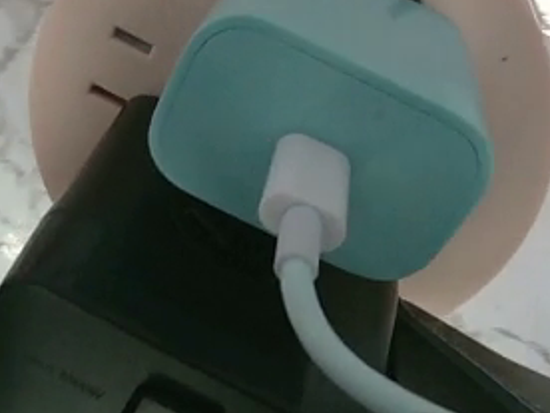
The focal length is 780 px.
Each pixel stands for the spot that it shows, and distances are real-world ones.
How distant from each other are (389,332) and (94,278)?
0.051m

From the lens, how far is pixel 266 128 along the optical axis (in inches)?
4.32

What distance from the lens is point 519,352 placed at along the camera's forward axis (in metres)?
0.203

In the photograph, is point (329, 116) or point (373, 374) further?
point (329, 116)

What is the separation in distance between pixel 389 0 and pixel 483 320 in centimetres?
9.8

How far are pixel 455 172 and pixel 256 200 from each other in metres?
0.028

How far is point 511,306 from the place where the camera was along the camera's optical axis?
0.643 ft

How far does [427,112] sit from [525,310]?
0.104 meters

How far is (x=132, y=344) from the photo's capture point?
0.337ft

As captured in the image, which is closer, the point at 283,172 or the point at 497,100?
the point at 283,172

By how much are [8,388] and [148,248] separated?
0.094 ft

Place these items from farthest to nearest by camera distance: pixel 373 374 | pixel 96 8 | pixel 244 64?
pixel 96 8 → pixel 244 64 → pixel 373 374

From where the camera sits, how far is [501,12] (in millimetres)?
135

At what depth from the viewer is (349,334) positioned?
120 mm

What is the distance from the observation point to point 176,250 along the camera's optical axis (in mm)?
117

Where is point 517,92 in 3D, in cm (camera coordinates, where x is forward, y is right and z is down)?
(14.2, 4.2, -2.0)

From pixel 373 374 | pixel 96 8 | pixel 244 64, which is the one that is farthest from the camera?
pixel 96 8

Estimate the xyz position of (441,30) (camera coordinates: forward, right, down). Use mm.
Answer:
(130, 26, -28)

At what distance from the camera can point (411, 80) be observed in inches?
4.29

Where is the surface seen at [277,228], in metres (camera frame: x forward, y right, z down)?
(0.104, 0.000, 0.003)

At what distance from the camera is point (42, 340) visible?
0.104 m

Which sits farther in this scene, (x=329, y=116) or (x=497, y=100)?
(x=497, y=100)

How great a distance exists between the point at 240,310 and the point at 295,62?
0.036 m
